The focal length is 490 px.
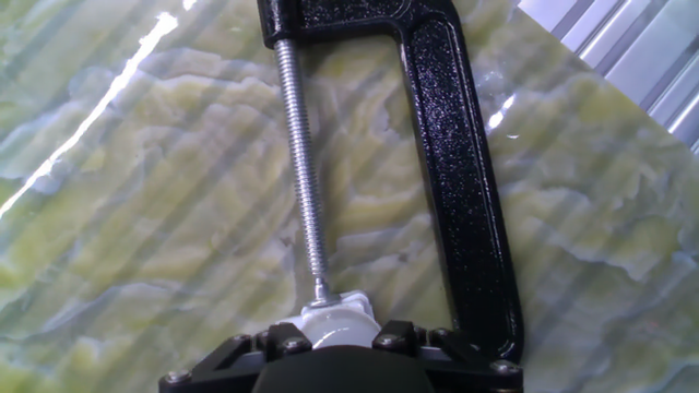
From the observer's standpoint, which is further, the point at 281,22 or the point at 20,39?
the point at 20,39

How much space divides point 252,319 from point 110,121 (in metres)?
0.17

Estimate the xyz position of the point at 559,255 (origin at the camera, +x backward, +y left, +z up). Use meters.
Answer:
(-0.338, -0.141, -0.044)

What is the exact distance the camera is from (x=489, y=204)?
1.080 feet

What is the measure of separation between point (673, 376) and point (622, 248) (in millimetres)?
91

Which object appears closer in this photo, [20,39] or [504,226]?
[504,226]

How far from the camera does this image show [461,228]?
32.8 centimetres

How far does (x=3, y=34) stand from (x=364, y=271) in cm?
30.9

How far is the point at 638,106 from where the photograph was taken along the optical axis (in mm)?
345

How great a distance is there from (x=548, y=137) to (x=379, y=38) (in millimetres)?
137

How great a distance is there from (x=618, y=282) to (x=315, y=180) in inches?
8.51

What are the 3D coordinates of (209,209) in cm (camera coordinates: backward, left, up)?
(-34.3, 10.0, -1.2)

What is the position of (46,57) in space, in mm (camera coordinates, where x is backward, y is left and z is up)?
(-353, 218, 96)

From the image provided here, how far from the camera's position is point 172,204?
13.54 inches

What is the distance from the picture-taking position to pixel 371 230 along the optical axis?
341 millimetres

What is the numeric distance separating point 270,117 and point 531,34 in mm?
193

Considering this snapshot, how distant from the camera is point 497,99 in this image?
346mm

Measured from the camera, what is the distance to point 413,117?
1.114 feet

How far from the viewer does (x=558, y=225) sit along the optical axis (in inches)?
13.35

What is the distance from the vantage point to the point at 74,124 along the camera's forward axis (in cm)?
34.9

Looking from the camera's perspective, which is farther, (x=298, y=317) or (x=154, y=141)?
(x=154, y=141)
